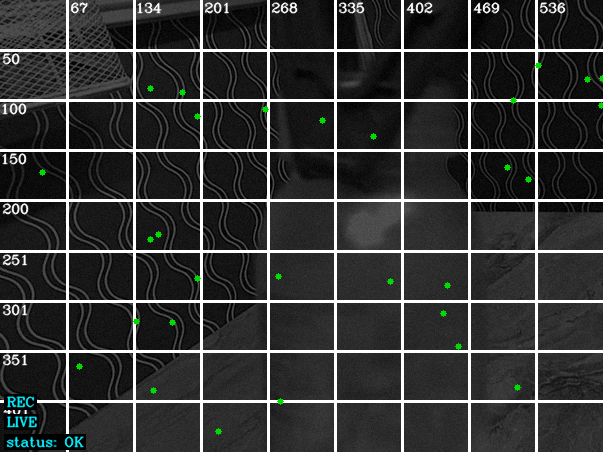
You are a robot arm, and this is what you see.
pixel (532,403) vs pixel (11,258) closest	pixel (532,403)
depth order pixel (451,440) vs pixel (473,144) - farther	pixel (473,144)
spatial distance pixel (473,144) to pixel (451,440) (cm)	74
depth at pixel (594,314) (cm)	39
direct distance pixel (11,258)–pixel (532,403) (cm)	56
